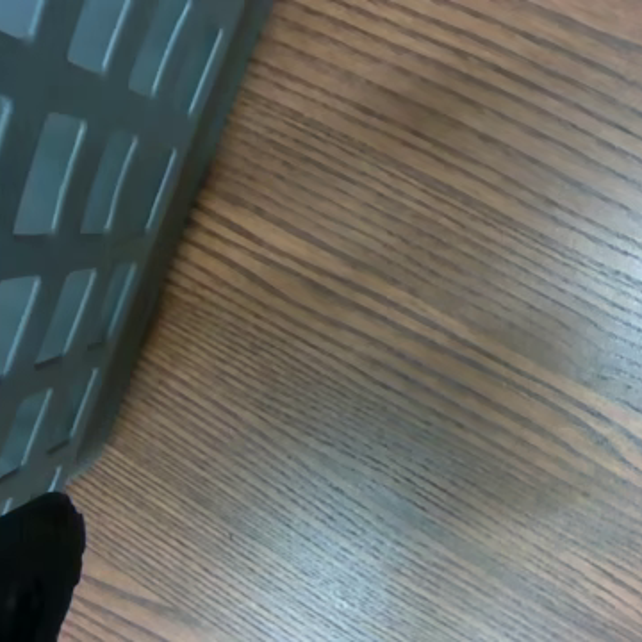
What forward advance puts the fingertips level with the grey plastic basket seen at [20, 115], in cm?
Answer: 4 centimeters.
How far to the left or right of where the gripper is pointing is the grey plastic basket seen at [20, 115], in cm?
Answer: 7 centimeters to the left.
